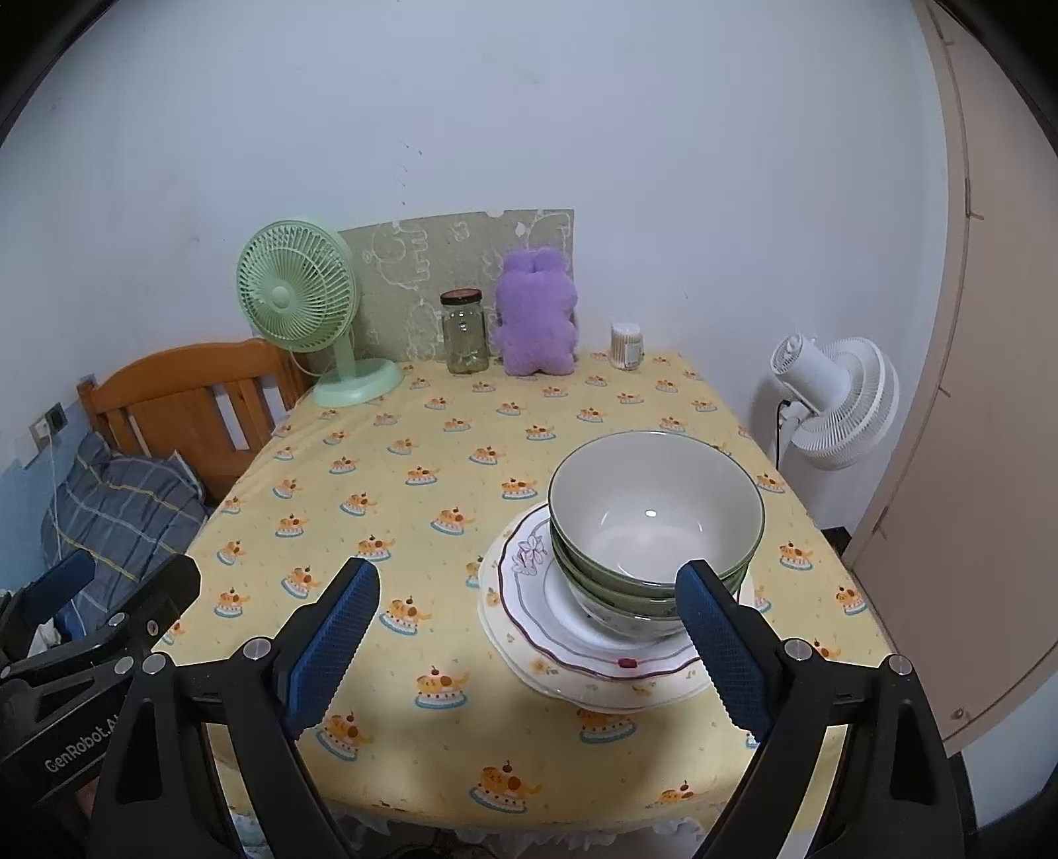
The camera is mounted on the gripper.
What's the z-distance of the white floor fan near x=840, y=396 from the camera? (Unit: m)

about 0.601 m

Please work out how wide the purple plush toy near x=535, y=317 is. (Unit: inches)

about 5.1 in

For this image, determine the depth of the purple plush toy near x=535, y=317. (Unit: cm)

about 63.5 cm

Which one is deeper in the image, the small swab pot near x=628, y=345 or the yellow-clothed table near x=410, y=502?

the small swab pot

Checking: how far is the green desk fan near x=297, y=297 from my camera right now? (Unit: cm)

about 47.8 cm

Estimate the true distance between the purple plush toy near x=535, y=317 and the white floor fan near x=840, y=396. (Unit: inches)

about 23.4 in

